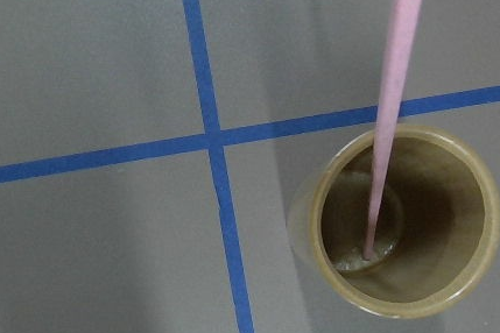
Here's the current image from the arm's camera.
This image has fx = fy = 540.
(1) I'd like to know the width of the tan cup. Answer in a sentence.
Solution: For the tan cup, the width is 0.079 meters.
